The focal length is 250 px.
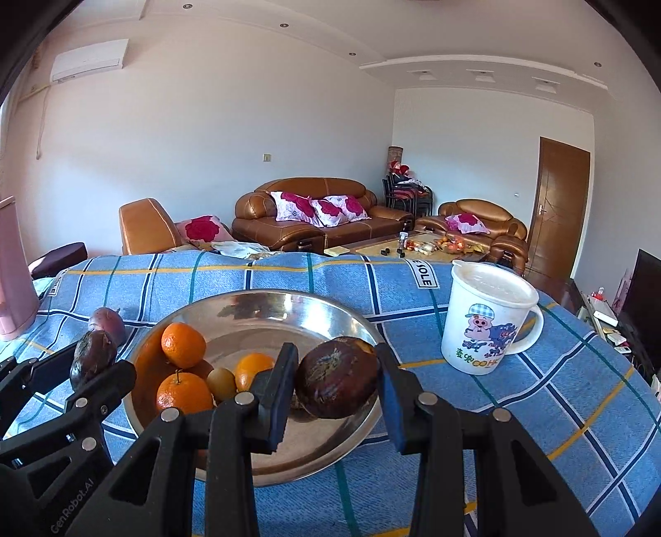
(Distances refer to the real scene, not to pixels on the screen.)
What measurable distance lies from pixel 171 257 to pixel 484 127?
14.430 feet

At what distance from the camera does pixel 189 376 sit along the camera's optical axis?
0.534 feet

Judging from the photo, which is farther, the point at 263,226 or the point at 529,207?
the point at 529,207

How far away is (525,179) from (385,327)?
159.62 inches

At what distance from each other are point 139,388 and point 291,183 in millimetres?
2809

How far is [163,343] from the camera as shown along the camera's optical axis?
7.87 inches

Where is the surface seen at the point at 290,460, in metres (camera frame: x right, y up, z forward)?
(-0.030, -0.122, 0.144)

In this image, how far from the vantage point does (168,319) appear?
0.748 feet

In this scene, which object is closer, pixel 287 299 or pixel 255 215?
pixel 287 299

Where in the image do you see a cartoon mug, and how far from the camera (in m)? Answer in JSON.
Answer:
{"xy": [489, 322], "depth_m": 0.198}

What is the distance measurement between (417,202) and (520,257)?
5.856ft

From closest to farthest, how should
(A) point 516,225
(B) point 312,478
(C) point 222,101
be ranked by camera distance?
(B) point 312,478, (C) point 222,101, (A) point 516,225

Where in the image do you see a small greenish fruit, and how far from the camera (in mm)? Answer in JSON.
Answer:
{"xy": [220, 384], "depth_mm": 177}

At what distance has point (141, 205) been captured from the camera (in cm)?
106.8

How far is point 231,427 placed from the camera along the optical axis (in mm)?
60

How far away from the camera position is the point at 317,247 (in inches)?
85.66

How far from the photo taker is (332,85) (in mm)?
2738

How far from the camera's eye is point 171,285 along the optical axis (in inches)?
11.39

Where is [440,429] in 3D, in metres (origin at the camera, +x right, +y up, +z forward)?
(0.030, -0.041, 0.058)
